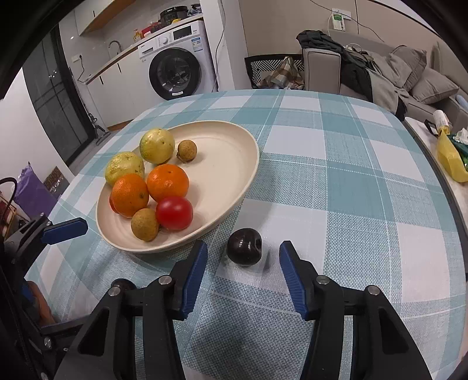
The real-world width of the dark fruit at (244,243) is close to 0.023 m.
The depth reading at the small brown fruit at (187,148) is 0.203 m.
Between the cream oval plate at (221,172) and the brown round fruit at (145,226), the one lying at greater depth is the cream oval plate.
